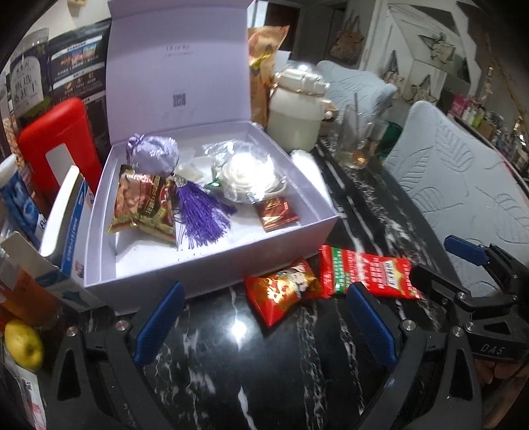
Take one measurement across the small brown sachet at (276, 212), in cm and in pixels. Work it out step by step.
Real span: about 4.0 cm
Endpoints: (259, 219), (290, 207)
Span in the image = sqrt((290 - 259)^2 + (219 - 207)^2) = 33 px
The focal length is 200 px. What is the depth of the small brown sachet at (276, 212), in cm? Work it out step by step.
Depth = focal length * real span / span in the image = 200 * 4.0 / 33 = 24.2 cm
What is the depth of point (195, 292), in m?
0.164
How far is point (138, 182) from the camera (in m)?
0.174
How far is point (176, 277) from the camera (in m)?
0.135
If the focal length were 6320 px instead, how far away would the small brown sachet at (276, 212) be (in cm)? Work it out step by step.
Depth = focal length * real span / span in the image = 6320 * 4.0 / 33 = 766.1 cm
